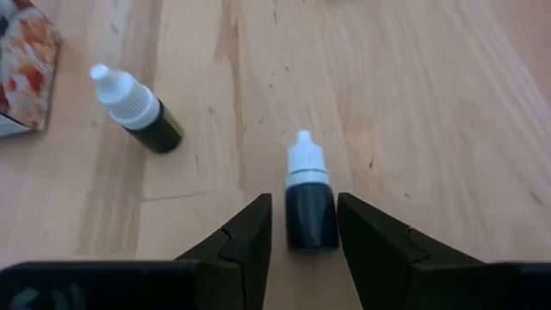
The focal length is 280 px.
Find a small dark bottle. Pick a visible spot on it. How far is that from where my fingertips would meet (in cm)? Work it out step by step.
Where the fingertips would meet: pixel (304, 204), depth ≈ 10.9 cm
Small dark bottle: pixel (139, 111), depth ≈ 10.6 cm
Ahead = object depth - fingertip depth = 10.6 - 10.9 = -0.3 cm
Right of the fingertips ≈ -6.3 cm
Down from the fingertips ≈ -3.6 cm
Distance = √(ahead² + right² + down²) = √((-0.3)² + (-6.3)² + (-3.6)²) = 7.3 cm
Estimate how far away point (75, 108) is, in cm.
15.0
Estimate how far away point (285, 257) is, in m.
0.111
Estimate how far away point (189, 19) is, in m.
0.169
